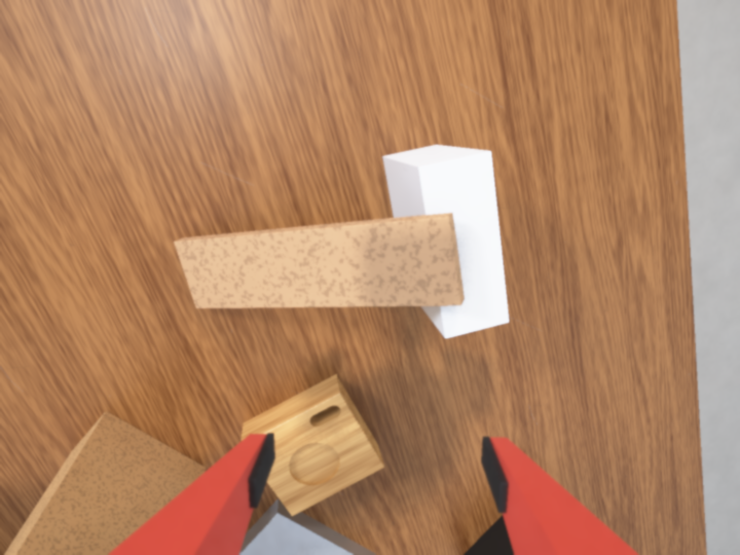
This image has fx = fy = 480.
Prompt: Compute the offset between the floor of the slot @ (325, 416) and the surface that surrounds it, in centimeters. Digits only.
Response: 1.3

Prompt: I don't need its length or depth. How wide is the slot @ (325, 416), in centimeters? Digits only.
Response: 1.1

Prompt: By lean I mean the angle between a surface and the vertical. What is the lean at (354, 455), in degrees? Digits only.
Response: 90

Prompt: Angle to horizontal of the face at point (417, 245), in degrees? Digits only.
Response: 33

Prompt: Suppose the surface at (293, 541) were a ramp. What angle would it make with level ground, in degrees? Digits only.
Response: 0

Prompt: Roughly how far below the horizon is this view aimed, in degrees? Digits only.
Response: 70

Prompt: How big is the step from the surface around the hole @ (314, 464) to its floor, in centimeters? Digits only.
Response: 0.4

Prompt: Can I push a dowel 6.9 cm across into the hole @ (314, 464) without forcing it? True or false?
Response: false

